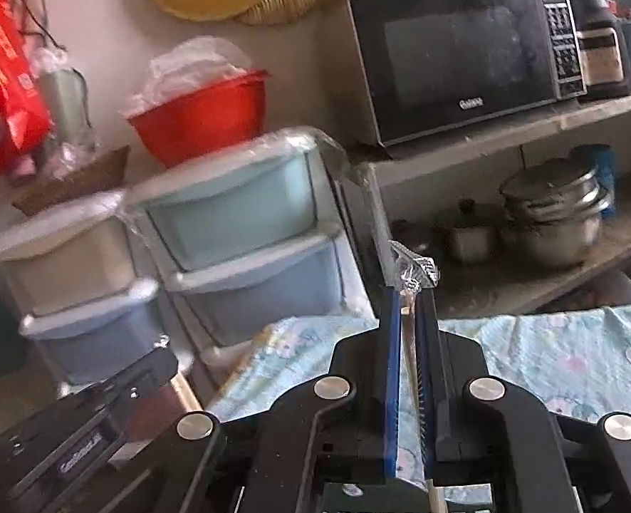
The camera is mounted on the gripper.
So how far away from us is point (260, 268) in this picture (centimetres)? 73.2cm
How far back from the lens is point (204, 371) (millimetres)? 871mm
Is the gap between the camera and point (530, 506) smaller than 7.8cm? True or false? true
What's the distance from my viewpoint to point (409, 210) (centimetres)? 109.8cm
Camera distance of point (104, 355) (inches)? 31.0in
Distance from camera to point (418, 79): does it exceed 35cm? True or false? true
